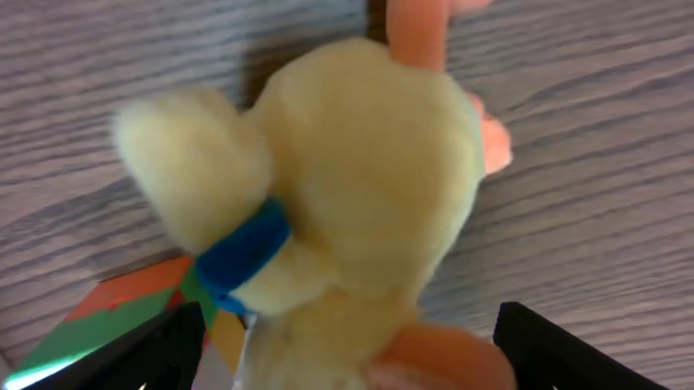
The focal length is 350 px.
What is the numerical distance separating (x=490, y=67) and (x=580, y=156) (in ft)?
0.18

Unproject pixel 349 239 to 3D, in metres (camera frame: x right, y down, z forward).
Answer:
(0.002, 0.013, 0.096)

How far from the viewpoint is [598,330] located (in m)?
0.18

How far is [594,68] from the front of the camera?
0.430 feet

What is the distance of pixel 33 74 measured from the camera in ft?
0.40

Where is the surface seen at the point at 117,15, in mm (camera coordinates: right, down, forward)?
(-76, -60, 117)

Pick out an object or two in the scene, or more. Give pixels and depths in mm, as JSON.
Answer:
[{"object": "pale yellow plush duck", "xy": [358, 174], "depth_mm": 97}]

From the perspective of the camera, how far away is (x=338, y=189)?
9.7 cm

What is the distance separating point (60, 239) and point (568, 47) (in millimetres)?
215

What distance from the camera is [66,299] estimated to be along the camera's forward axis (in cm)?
15.7

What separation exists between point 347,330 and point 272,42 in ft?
0.32

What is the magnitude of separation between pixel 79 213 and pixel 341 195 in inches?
4.56

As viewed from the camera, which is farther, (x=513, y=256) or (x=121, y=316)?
(x=513, y=256)

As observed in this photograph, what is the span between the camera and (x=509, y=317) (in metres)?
0.09

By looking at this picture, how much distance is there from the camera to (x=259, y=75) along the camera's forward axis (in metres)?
0.13

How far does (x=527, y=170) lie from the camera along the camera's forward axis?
0.14 m

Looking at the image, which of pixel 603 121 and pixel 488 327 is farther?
pixel 488 327

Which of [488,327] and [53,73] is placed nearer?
[53,73]
